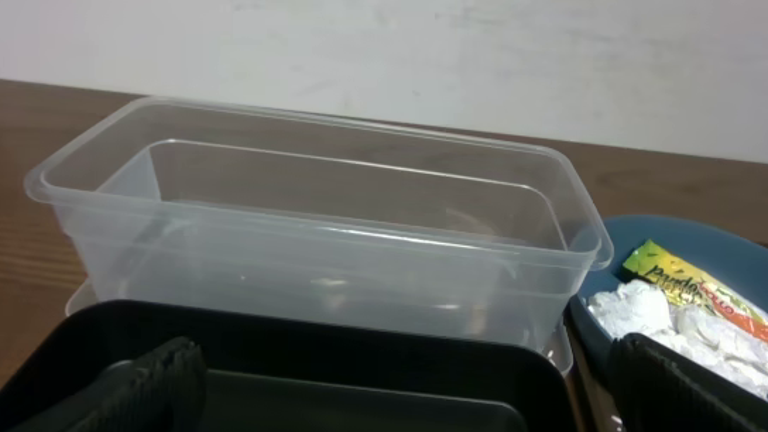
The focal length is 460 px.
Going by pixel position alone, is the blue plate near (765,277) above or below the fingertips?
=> above
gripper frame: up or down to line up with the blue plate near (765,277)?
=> down
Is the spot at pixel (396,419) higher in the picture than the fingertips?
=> no
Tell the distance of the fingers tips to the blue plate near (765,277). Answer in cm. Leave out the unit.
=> 38
